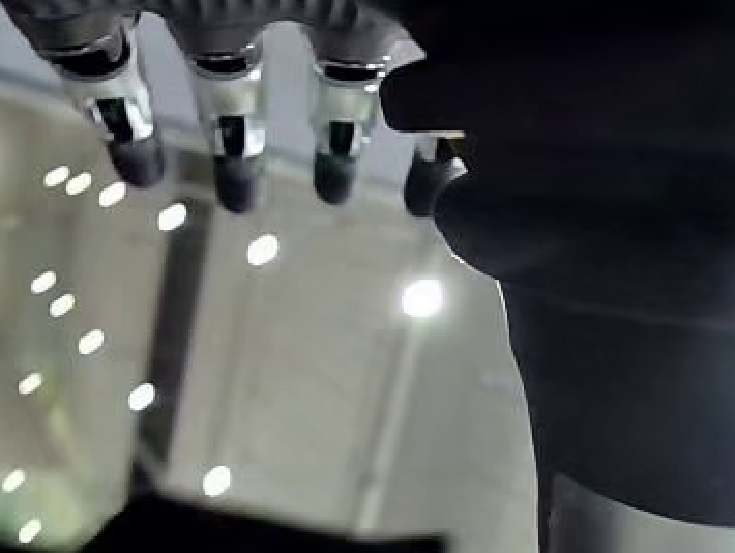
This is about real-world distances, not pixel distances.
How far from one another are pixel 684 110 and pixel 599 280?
0.016 meters

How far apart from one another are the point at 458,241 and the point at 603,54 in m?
0.024

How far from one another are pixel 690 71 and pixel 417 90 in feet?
0.088

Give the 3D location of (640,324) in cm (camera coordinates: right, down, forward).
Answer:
(2.6, 0.5, 6.3)

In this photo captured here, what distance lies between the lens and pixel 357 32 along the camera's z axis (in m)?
0.134

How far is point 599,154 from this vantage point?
0.056 m

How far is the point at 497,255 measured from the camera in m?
0.067

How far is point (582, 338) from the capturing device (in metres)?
0.069

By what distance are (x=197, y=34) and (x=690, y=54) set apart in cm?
11.8

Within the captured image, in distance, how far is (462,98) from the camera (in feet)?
0.210

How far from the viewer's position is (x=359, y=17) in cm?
12.9

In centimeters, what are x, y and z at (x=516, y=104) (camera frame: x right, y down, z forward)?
(1.3, -1.5, 5.9)

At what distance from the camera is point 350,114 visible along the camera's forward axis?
0.570ft

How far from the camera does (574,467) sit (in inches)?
3.07

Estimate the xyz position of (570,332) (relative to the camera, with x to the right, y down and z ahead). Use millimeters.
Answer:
(22, 6, 70)

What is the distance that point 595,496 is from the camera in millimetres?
77
